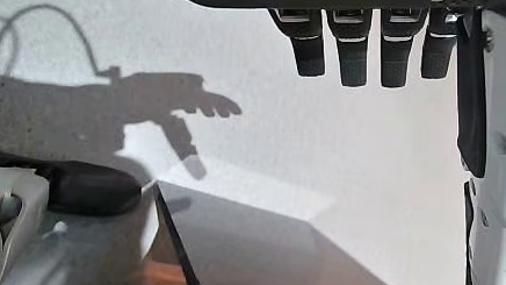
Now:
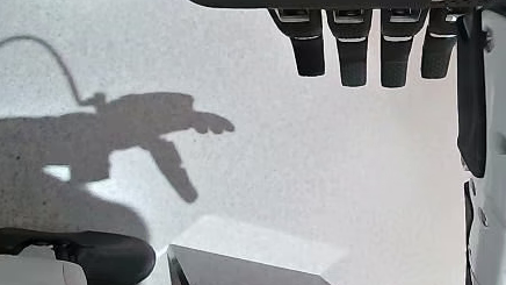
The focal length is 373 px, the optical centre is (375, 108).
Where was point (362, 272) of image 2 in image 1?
[350, 222]
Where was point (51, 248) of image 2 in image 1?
[33, 170]
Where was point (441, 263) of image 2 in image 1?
[431, 220]
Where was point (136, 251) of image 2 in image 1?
[120, 183]
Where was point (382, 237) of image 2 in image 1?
[372, 191]
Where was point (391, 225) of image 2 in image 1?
[382, 179]
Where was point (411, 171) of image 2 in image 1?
[405, 129]
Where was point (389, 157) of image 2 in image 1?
[383, 113]
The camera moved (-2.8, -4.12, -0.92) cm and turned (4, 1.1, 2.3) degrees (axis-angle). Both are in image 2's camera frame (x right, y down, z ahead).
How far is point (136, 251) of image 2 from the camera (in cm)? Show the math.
Same point in image 1: (120, 183)
Lens distortion: small
With the camera's turn undone = (120, 183) rotated by (-4, -1.1, -2.3) degrees = (109, 222)
Parallax in y = 222 - 251 = -29 px
Pixels from centre = 222 - 108 = 114 px
Depth = (focal length * move down - pixels from centre * move ahead) / parallax = (373 * (-4.12) - 114 * (-0.92)) / (-29) = (-1536.76 - (-104.88)) / (-29) = -1431.88 / (-29) = 49.4 cm
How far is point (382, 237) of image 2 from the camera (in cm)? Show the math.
Same point in image 1: (372, 191)
Lens distortion: small
With the camera's turn undone = (372, 191) rotated by (-4, -1.1, -2.3) degrees = (369, 219)
Parallax in y = 219 - 237 = -18 px
Pixels from centre = 219 - 108 = 111 px
Depth = (focal length * move down - pixels from centre * move ahead) / parallax = (373 * (-4.12) - 111 * (-0.92)) / (-18) = (-1536.76 - (-102.12)) / (-18) = -1434.64 / (-18) = 79.7 cm
